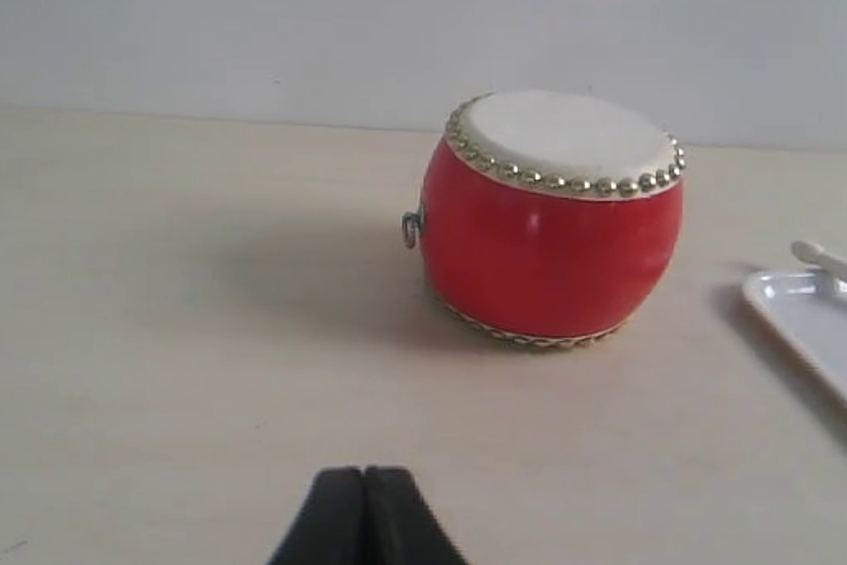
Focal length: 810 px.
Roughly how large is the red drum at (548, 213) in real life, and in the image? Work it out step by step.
Real span ≈ 14.4 cm
Edge pixels: (492, 335), (601, 100)
Apparent span = √((601 - 492)² + (335 - 100)²) = 259 px
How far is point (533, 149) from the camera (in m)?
0.40
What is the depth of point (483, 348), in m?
0.44
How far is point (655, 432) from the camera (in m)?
0.39
